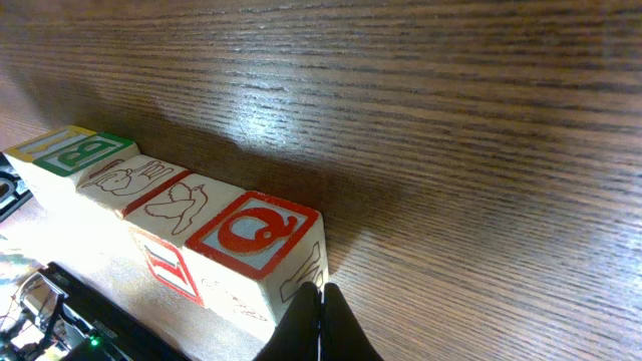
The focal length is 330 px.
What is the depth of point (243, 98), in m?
0.09
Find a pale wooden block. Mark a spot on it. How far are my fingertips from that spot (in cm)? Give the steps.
Where the fingertips would meet: at (317, 299), depth ≈ 9.5 cm
Pale wooden block: at (255, 252), depth ≈ 8.6 cm
Ahead = object depth − fingertip depth = 8.6 − 9.5 = -0.9 cm
Right of the fingertips ≈ -1.7 cm
Down from the fingertips ≈ -1.6 cm
Total distance = √(ahead² + right² + down²) = √((-0.9)² + (-1.7)² + (-1.6)²) = 2.5 cm
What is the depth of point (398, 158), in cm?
7.4
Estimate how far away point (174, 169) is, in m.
0.12
